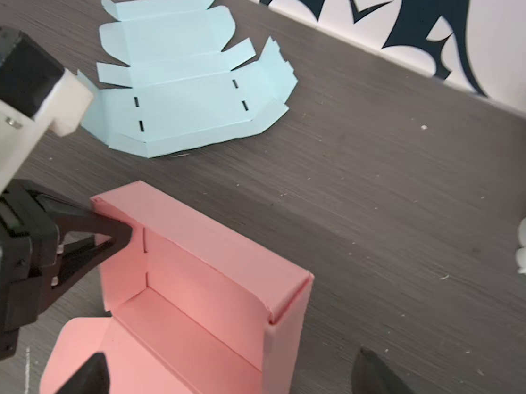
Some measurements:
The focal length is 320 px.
The lateral and vertical move bringing the gripper in line with the flat light-blue box blank at (194, 88) is 67 millimeters to the left and 1 millimeter up.
The camera's distance to the flat light-blue box blank at (194, 88) comes out to 460 millimeters.
